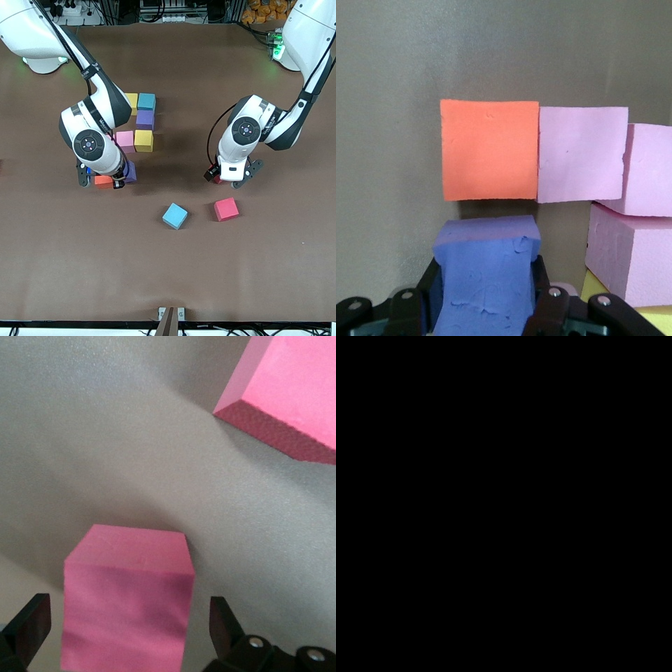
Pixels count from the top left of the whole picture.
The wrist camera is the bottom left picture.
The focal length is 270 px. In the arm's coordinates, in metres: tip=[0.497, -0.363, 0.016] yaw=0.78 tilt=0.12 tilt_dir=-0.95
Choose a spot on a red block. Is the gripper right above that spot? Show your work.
Red block: pixel (125, 581)
Spot straight below the gripper: (131, 609)
Error right in the image ≈ 0.002 m
Error up in the image ≈ 0.037 m
Image right, in the arm's axes = (cos(yaw), sin(yaw)) = (cos(0.78), sin(0.78)) = (0.711, 0.703)
Image up, in the arm's axes = (-sin(yaw), cos(yaw)) = (-0.703, 0.711)
Move = error right × image right + error up × image up = 0.002 × (0.711, 0.703) + 0.037 × (-0.703, 0.711) = (-0.025, 0.028) m
Target = tip + move = (0.497, -0.363) + (-0.025, 0.028) = (0.472, -0.335) m
Length of the move = √((-0.025)² + 0.028²) = 0.038 m
Lined up (within 0.02 m)? 0.038 ≥ 0.02, so no
